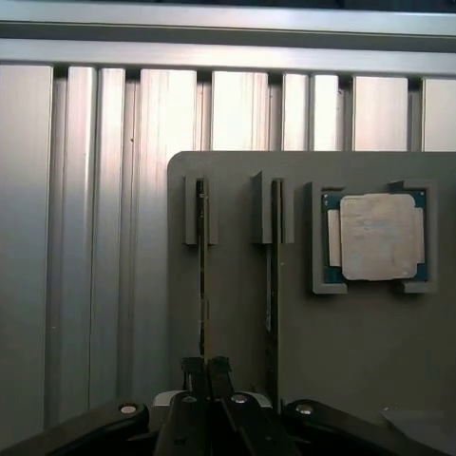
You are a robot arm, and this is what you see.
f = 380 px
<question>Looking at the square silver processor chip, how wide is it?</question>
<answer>4.2 cm</answer>
